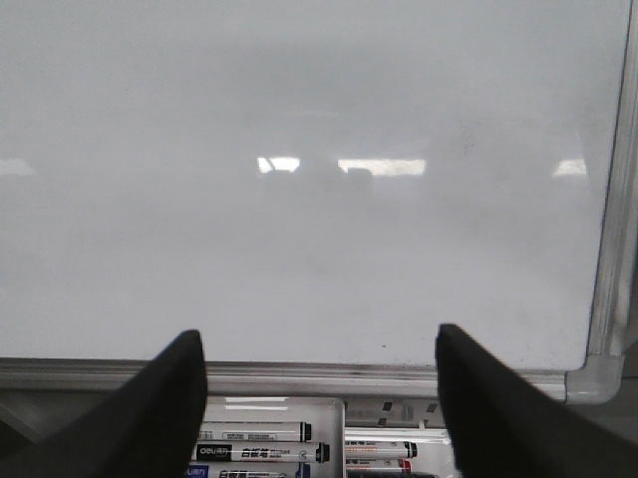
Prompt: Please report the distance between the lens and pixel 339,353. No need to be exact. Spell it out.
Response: twenty-nine centimetres

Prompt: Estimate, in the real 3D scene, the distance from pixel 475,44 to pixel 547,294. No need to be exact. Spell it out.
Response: fourteen centimetres

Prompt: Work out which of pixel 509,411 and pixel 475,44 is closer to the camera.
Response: pixel 509,411

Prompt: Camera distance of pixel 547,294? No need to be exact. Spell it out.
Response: twenty-eight centimetres

